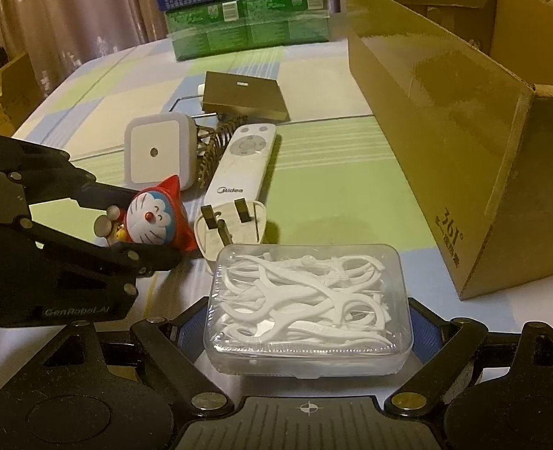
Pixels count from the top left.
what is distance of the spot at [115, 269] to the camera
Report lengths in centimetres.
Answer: The camera is 15.6 centimetres from the spot at [115, 269].
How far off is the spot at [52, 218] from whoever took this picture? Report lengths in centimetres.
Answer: Somewhere near 29.4 centimetres.
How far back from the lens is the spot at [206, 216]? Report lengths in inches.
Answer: 8.7 inches from the camera.
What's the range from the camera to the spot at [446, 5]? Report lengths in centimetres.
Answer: Its depth is about 31.8 centimetres.
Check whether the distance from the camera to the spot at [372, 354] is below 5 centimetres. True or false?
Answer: false
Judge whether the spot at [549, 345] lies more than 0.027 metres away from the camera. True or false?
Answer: true
